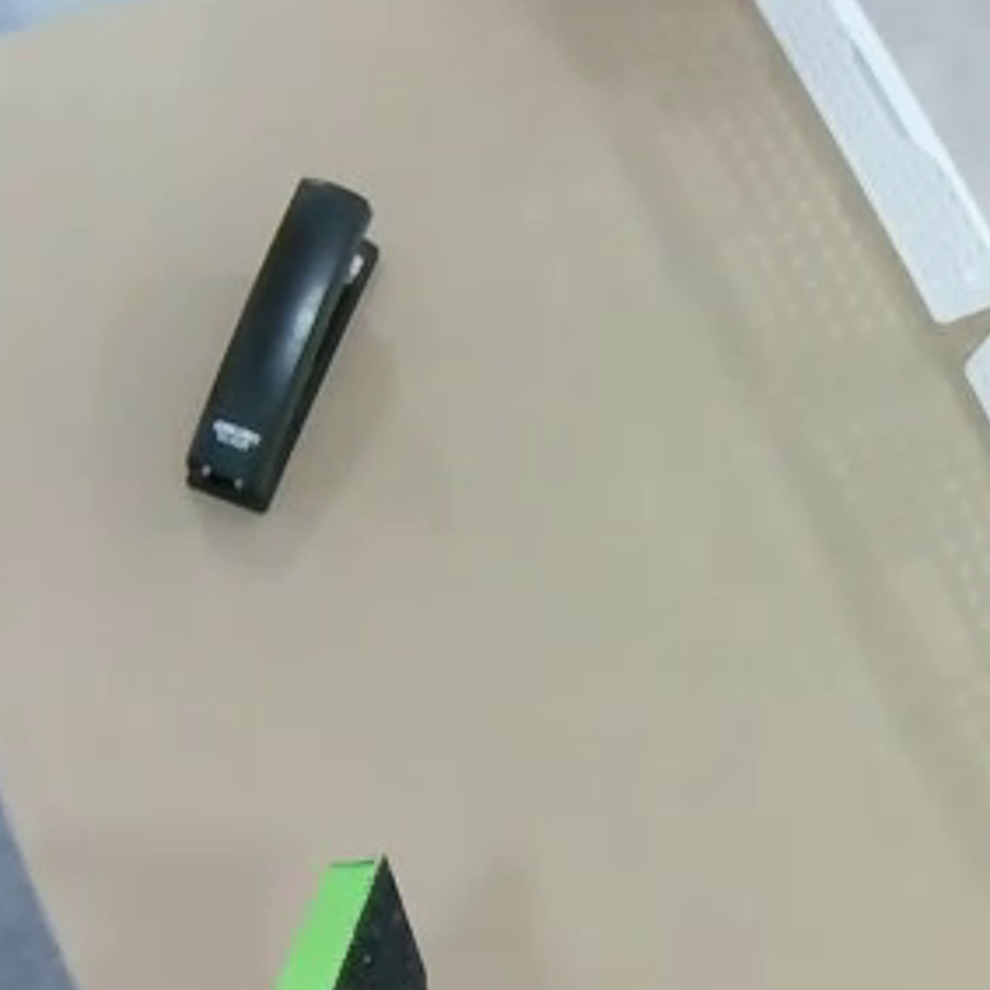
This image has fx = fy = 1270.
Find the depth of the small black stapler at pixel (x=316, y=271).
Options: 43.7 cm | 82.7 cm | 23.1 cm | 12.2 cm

43.7 cm

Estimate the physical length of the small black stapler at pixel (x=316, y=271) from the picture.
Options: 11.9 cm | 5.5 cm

11.9 cm

